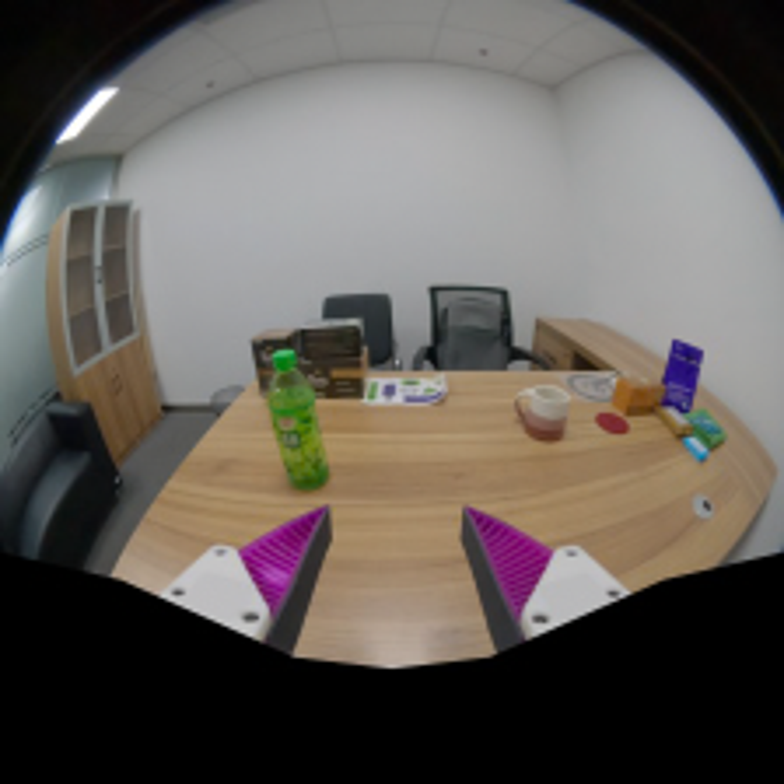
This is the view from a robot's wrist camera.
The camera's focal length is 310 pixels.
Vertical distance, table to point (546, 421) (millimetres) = 42
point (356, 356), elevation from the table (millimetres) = 102
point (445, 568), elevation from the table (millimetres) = 0
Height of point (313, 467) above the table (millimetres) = 42
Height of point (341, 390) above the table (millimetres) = 23
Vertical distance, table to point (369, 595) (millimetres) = 0
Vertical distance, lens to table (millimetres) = 312
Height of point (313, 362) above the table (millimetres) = 88
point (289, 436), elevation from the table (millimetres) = 97
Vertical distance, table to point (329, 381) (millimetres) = 45
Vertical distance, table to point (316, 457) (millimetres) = 54
